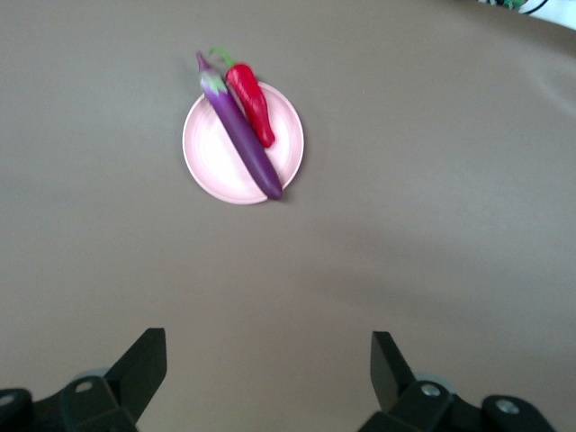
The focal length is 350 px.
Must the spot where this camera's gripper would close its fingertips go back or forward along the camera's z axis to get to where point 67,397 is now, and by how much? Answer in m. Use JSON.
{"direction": "back", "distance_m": 0.065}

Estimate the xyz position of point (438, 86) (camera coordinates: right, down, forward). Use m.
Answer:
(0.253, -0.227, 0.592)

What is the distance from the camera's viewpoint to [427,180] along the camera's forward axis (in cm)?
61.2

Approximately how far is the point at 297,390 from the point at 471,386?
1.093ft

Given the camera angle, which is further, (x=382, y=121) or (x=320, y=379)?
(x=320, y=379)

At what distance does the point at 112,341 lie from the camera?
634 millimetres

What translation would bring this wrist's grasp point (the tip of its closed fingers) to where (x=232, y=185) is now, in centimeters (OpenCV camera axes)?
(-8.9, -12.0, 43.2)

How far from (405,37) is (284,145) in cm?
27.1

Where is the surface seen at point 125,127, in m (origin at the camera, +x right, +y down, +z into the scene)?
(-0.280, -0.157, 0.588)

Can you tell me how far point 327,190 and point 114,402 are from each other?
0.537 meters

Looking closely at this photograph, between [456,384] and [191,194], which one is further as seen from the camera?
[456,384]

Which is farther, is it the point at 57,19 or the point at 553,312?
the point at 553,312

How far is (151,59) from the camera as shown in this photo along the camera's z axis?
1.890ft

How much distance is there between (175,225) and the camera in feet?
2.005

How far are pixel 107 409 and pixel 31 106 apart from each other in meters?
0.667

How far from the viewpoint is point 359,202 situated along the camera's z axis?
2.015ft

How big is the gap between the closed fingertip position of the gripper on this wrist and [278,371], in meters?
0.533

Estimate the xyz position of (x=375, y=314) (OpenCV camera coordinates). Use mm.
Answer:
(156, 174, 641)

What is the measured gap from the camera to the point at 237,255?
2.035ft

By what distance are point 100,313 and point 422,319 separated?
589 mm

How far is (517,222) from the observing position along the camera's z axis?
0.626 meters

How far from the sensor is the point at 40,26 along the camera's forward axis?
564mm

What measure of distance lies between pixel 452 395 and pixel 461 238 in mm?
583

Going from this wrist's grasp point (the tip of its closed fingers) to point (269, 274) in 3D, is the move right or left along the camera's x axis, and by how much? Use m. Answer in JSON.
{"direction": "left", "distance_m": 0.028}

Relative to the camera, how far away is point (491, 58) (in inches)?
23.12
